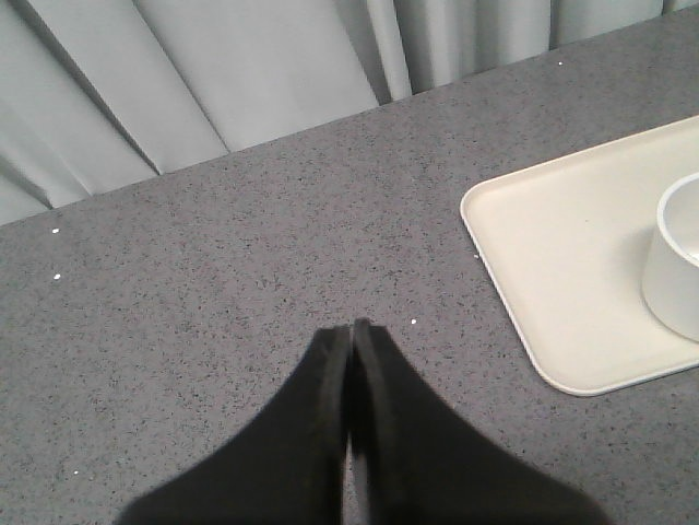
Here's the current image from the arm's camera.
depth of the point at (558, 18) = 660 millimeters.
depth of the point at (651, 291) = 389 millimeters.
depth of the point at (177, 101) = 581 millimeters.
